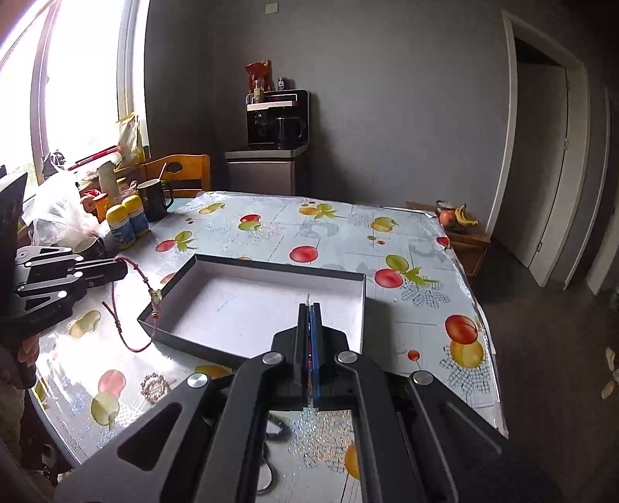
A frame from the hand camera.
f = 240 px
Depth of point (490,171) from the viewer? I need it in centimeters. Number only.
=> 111.8
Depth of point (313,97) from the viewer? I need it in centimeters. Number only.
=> 121.4
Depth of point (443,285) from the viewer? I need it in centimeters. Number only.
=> 37.4
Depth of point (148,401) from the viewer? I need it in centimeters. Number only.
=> 19.9
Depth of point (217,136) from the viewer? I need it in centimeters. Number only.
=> 148.8
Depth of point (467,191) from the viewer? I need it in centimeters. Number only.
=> 124.3
